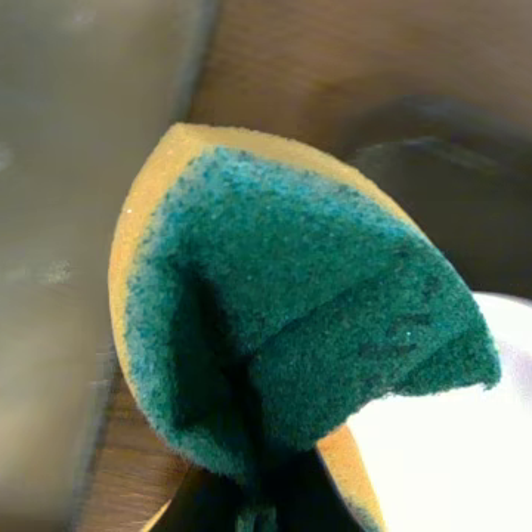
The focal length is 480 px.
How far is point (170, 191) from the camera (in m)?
0.065
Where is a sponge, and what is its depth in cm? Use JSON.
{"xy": [296, 312], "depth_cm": 7.3}
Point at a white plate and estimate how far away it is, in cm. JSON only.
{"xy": [529, 455], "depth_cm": 20.2}
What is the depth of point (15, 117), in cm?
19.1
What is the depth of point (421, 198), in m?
0.216
